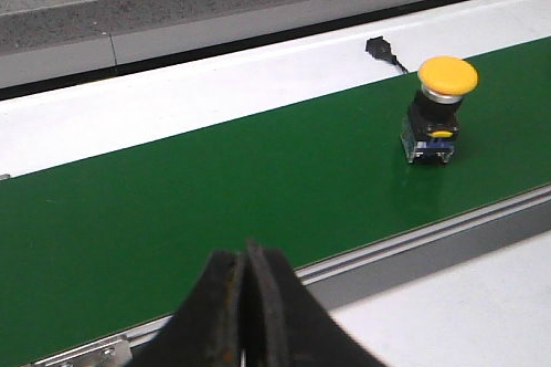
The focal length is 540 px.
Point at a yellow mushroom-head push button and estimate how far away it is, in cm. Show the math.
Position in the image: (447, 77)
Edge pixels: (421, 159), (454, 57)
Span in pixels = √((454 - 421)² + (159 - 57)²) = 107 px
Physical span ≈ 7.5 cm
Depth = focal length · physical span / span in pixels = 540 · 7.5 / 107 = 37.9 cm
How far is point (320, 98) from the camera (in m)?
0.46
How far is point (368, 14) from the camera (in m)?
0.66
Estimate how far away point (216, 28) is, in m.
0.60
